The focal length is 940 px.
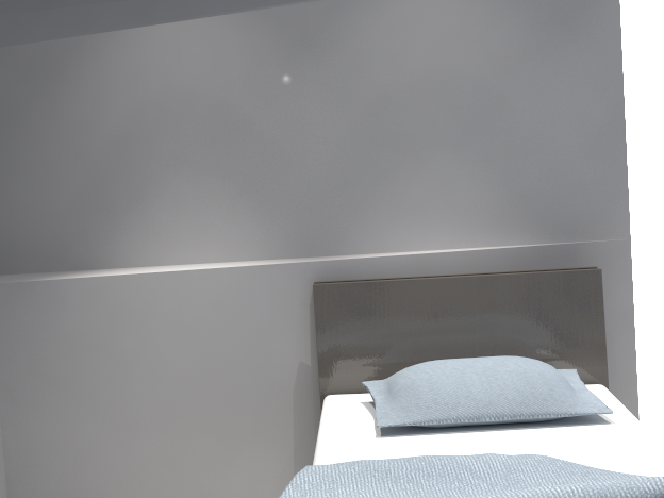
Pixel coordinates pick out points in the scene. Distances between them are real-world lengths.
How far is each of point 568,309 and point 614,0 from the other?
1157 millimetres

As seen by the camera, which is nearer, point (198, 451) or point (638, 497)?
point (638, 497)

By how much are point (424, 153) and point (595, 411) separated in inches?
46.6

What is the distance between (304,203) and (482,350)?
0.87 meters

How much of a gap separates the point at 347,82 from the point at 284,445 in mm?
1411

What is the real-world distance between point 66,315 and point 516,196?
5.80ft

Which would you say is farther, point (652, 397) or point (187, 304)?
point (652, 397)

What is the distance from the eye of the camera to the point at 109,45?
12.0 feet

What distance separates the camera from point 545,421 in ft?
9.89

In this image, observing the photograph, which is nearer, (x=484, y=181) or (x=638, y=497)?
(x=638, y=497)

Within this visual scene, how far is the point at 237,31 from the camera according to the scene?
3.62 meters

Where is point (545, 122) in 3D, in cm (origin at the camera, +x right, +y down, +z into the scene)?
(80, -48, 362)

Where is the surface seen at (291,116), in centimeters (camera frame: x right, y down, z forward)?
(-16, -51, 365)

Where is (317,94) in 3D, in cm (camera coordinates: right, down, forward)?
(-6, -60, 364)

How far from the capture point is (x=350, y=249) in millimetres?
3696

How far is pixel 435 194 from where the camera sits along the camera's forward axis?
366 centimetres

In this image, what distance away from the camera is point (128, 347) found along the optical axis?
3546 mm

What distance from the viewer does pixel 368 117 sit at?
11.9 feet

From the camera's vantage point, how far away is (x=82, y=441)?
3567mm

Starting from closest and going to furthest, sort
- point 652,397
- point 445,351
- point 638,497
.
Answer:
point 638,497, point 445,351, point 652,397

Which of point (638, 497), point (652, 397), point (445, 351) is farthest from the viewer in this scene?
point (652, 397)

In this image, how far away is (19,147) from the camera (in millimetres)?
3701

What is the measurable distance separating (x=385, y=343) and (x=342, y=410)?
1.16 ft
